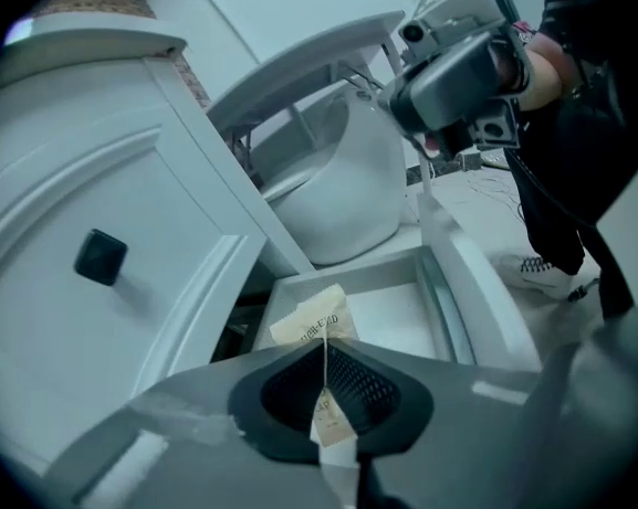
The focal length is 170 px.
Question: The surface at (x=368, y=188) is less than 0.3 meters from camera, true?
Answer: no

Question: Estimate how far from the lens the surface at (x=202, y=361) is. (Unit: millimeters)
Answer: 106 millimeters

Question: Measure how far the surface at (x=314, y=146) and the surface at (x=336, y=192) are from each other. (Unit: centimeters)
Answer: 53.4 centimeters

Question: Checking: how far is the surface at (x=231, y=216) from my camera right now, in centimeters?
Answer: 17.8 centimeters

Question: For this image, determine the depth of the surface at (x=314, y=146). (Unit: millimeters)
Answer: 852 millimeters

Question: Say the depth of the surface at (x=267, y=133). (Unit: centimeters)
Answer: 78.4 centimeters

